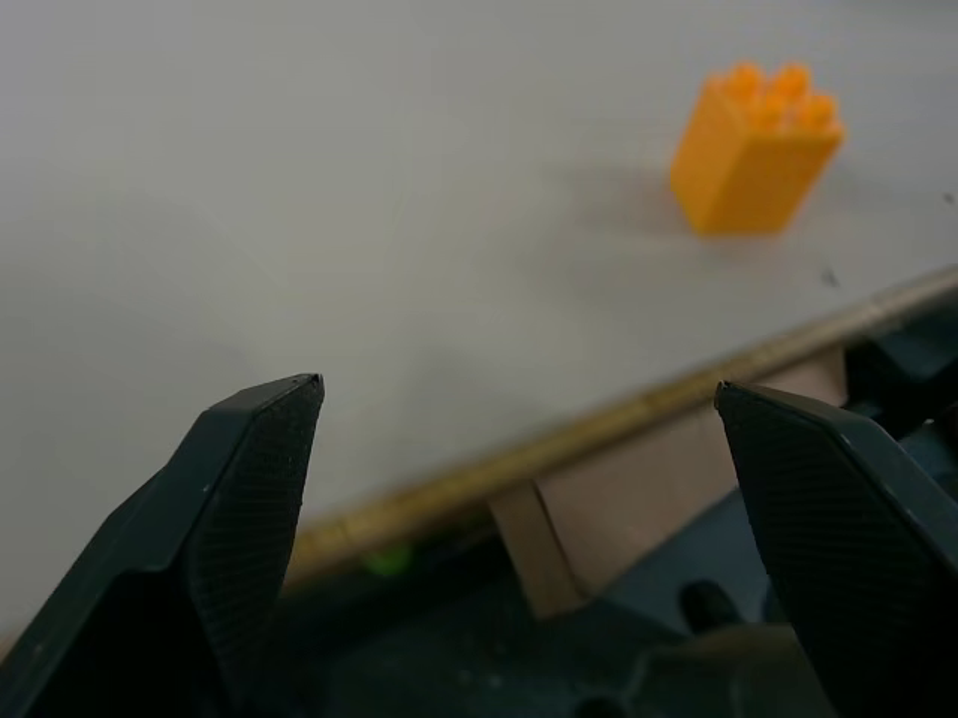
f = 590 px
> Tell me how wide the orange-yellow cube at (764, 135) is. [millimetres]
39 millimetres
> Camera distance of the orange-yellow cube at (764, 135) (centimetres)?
15.3 centimetres
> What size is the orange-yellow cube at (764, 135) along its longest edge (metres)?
0.057 metres
